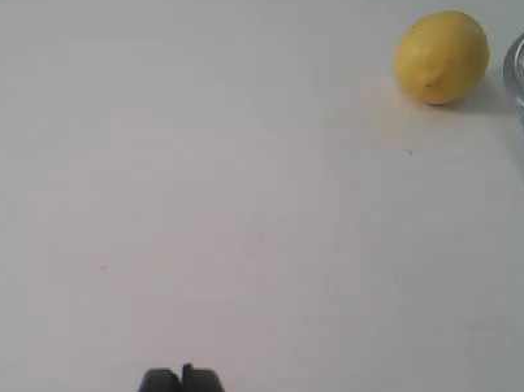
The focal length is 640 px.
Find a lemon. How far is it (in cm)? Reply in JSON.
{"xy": [440, 55], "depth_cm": 37.0}
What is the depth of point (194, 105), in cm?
43.3
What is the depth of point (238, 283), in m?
0.30
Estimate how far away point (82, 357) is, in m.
0.27
